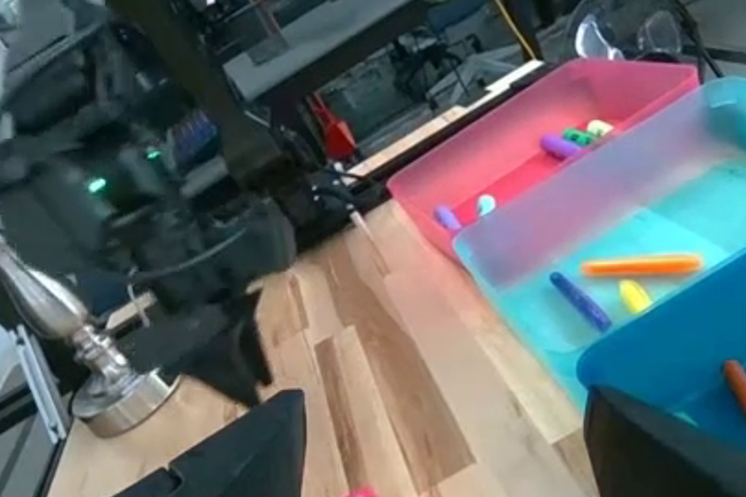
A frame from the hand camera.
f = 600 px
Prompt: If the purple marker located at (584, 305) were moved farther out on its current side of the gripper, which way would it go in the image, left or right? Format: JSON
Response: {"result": "right"}

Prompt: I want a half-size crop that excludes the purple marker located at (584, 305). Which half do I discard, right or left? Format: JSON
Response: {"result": "right"}

